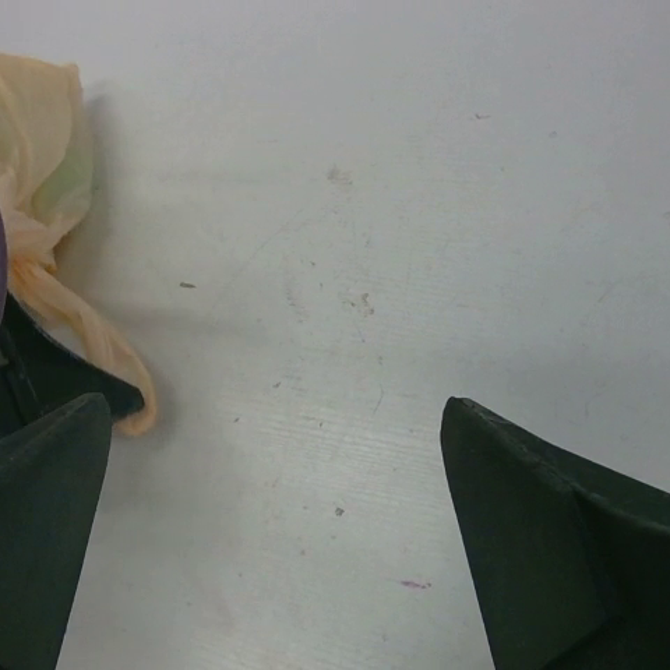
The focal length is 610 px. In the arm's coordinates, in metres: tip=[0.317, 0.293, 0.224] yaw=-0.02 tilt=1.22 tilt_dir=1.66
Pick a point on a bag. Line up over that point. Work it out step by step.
Bag: pixel (9, 97)
Where the gripper would land: (384, 486)
Offset right in the image: about -0.221 m
Offset up in the image: about 0.246 m
Image right, in the arm's axes = (cos(yaw), sin(yaw)) = (cos(-0.02), sin(-0.02)) = (1.000, -0.020)
Image up, in the arm's axes = (-sin(yaw), cos(yaw)) = (0.020, 1.000)
Move = offset right * image right + offset up * image up = -0.221 * (1.000, -0.020) + 0.246 * (0.020, 1.000) = (-0.216, 0.250) m
Goal = tip + move = (0.317, 0.293) + (-0.216, 0.250) = (0.101, 0.543) m
Length of the move = sqrt((-0.216)^2 + 0.250^2) = 0.330 m
Lined up already (within 0.02 m)? 0.330 >= 0.02, so no
